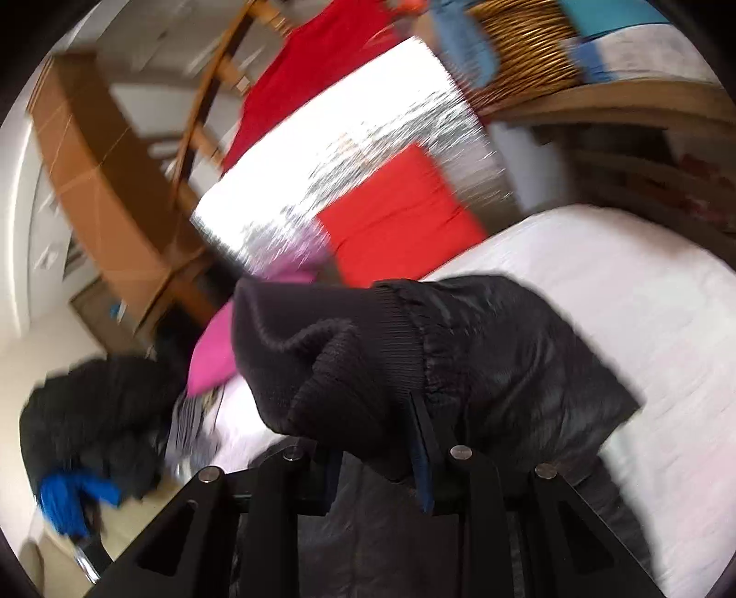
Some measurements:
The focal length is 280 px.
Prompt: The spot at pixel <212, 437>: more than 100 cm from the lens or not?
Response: no

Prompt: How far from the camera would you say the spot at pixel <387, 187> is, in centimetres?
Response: 73.1 cm

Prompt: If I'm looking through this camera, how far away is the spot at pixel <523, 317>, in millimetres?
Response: 162 mm

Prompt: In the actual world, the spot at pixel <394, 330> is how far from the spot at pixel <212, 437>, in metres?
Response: 0.763 m

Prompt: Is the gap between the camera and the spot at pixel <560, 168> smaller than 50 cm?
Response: no

